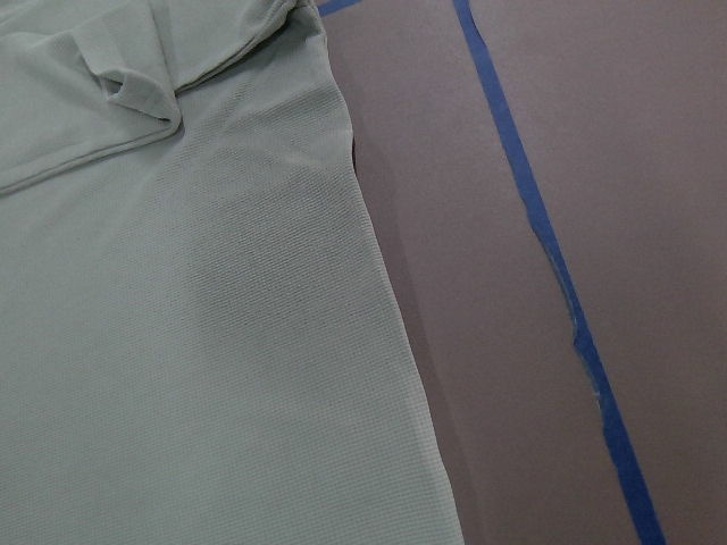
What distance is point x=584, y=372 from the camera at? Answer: 245 millimeters
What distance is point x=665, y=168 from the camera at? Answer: 263 millimeters
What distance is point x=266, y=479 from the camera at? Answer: 268 millimeters
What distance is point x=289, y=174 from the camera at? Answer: 319 millimeters
